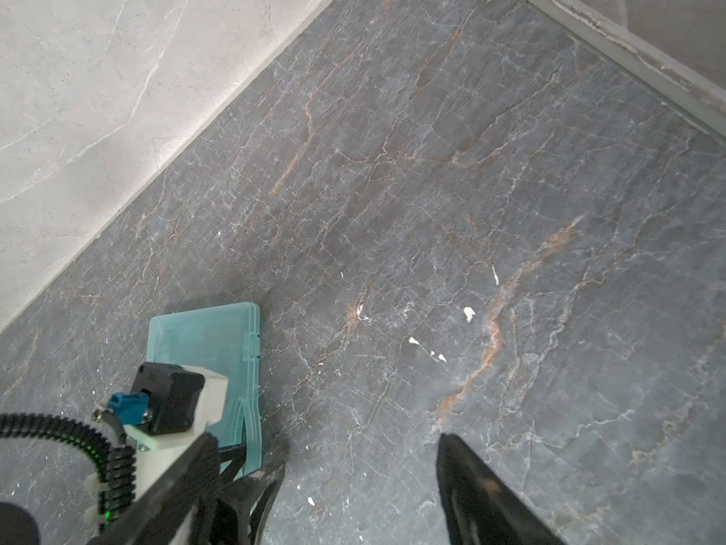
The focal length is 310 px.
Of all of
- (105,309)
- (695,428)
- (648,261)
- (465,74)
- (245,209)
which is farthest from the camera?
(105,309)

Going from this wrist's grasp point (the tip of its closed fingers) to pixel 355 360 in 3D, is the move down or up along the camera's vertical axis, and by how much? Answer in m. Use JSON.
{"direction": "down", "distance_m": 0.022}

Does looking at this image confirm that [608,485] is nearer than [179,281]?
Yes

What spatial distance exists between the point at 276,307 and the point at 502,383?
8.33 inches

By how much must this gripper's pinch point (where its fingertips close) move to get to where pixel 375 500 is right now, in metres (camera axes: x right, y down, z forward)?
(0.018, 0.116, 0.147)

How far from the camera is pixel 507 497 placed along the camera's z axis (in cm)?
7.0

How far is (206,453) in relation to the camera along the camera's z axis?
82 millimetres

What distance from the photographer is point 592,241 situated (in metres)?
0.238

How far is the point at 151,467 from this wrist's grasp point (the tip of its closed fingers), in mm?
124

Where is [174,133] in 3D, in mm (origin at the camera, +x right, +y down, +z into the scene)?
(-275, -188, 417)

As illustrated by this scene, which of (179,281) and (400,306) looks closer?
(400,306)

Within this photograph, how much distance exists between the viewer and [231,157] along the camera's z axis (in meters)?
0.386

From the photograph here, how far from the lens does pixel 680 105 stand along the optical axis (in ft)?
0.792

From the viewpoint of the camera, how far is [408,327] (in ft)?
0.868

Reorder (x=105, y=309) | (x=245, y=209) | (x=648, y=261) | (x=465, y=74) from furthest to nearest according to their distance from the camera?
(x=105, y=309) → (x=245, y=209) → (x=465, y=74) → (x=648, y=261)

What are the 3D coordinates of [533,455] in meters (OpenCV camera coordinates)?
(0.114, 0.115, 0.219)

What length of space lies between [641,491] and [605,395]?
0.165 ft

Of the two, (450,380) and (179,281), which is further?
(179,281)

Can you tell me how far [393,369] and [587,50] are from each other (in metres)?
0.294

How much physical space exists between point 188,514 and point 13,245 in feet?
2.046

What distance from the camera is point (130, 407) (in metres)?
0.147

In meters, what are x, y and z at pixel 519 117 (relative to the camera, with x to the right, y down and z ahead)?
(0.132, -0.124, 0.276)

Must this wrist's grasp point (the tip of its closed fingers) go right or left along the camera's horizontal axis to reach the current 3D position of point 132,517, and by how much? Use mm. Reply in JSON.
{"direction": "left", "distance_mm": 39}

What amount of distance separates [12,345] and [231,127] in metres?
0.530

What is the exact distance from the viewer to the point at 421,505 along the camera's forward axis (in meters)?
0.232

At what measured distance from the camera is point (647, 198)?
0.234 m

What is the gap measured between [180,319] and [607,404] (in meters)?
0.403
